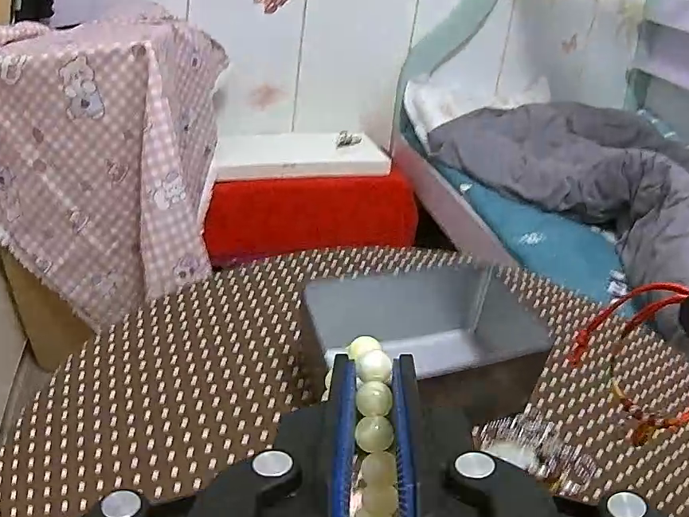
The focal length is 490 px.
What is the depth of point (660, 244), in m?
0.90
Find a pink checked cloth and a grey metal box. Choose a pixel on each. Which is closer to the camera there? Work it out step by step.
Pink checked cloth: pixel (80, 135), depth ≈ 83.4 cm
Grey metal box: pixel (483, 366), depth ≈ 27.1 cm
Depths: 27.1 < 83.4
Closer to the camera: grey metal box
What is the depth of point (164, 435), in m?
0.27
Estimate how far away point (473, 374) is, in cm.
27.2
